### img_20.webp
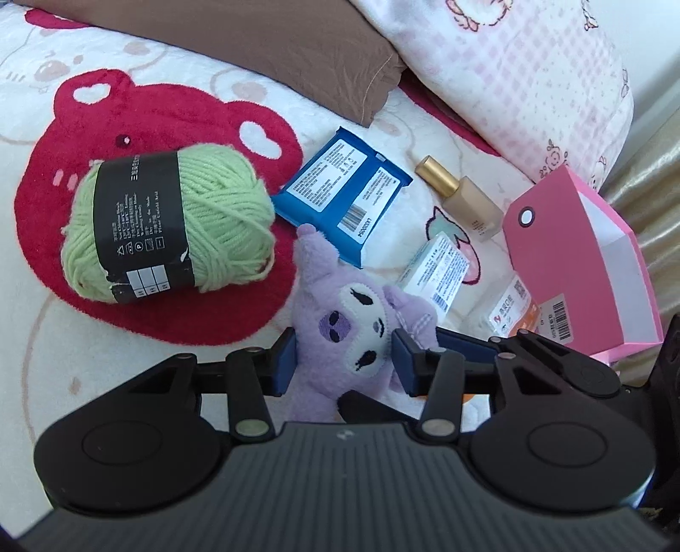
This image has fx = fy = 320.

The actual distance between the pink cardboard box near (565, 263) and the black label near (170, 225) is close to 12.9 in.
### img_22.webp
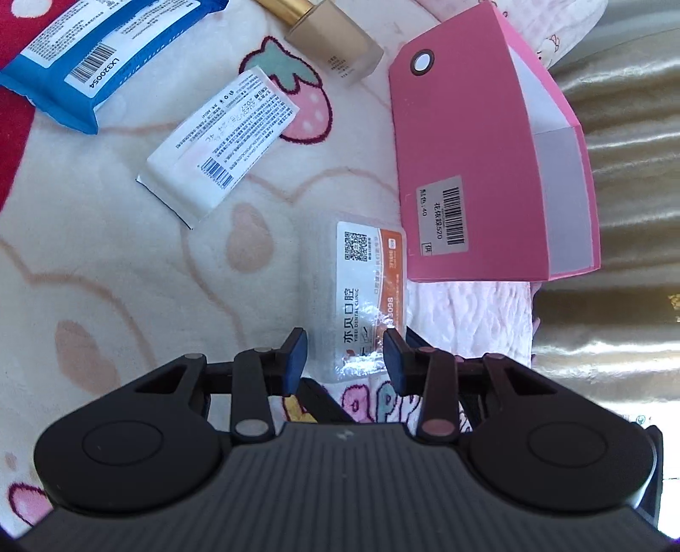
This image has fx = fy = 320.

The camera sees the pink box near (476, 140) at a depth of 7.0 in.
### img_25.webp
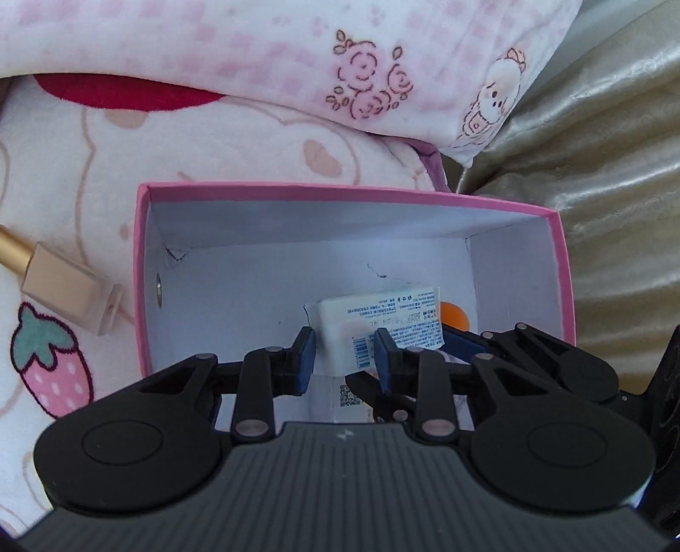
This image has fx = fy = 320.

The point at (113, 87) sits 6.4 in from the camera.
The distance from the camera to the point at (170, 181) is 7.4 in.
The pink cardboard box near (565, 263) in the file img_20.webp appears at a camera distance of 10.3 in.
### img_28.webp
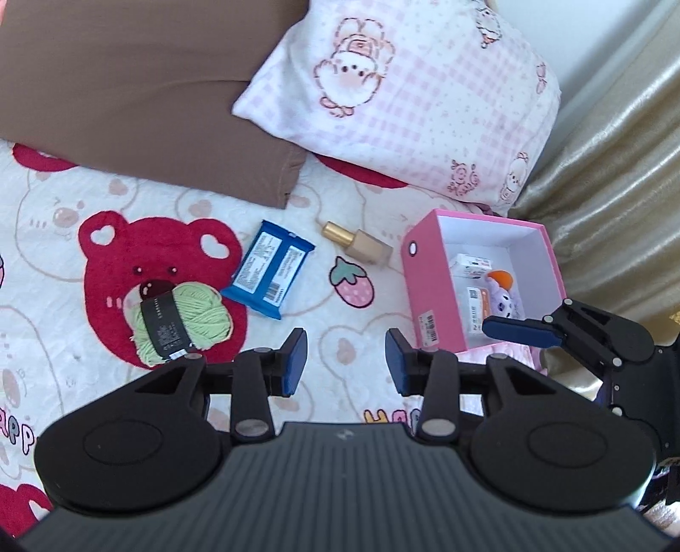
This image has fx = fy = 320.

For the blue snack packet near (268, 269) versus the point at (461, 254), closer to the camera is the blue snack packet near (268, 269).
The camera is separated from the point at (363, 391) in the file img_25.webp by 5.9 in.
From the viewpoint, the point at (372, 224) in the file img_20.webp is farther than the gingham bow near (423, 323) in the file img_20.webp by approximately 2.3 in.
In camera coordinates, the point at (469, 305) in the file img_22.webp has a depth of 11.5 in.
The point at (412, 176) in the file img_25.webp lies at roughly 11.7 in from the camera.
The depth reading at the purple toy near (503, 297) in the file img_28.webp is 20.2 in.
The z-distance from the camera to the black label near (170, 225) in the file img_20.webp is 4.8 in.
